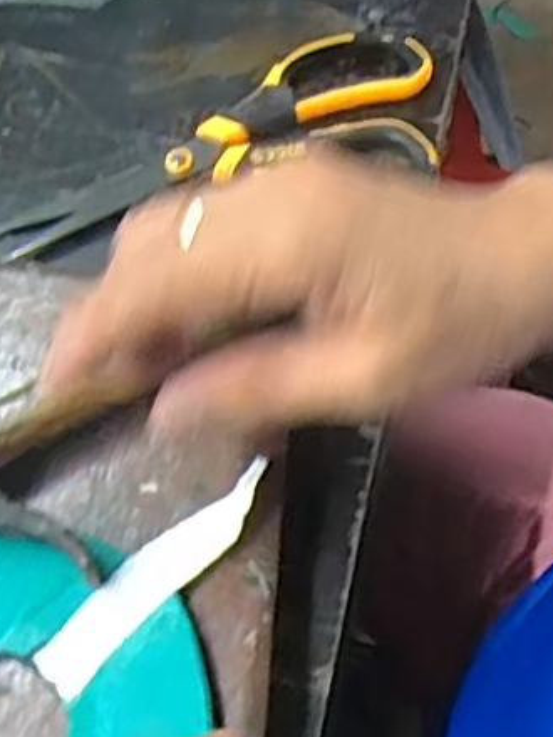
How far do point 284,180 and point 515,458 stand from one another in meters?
0.30

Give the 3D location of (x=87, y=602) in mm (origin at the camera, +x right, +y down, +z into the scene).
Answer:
(-59, 74, 307)

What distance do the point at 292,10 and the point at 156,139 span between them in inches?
3.89

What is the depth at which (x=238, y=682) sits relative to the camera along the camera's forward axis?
0.984ft

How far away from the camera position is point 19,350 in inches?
14.08

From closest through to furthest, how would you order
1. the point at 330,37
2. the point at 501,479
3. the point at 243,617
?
the point at 243,617 < the point at 330,37 < the point at 501,479

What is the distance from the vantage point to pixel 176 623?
30.2cm

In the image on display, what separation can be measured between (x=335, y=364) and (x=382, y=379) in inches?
0.50

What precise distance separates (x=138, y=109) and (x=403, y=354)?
24.3 centimetres

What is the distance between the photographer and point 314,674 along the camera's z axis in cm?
31.7

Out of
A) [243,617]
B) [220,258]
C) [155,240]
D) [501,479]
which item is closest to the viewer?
[220,258]

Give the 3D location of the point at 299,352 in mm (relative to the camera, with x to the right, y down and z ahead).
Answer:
(6, -4, 245)

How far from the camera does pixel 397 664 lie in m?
0.56

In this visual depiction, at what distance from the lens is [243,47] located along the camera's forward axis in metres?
0.44

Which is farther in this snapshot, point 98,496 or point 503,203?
point 98,496

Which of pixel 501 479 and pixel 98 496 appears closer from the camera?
pixel 98 496

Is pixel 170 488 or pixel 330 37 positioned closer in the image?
pixel 170 488

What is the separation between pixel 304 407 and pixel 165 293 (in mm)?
48

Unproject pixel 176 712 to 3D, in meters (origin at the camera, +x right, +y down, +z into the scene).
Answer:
(-0.029, 0.103, 0.289)

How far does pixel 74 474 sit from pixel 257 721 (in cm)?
10.3

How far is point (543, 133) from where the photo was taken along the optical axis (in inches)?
49.26

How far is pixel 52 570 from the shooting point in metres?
0.31

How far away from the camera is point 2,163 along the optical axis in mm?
420
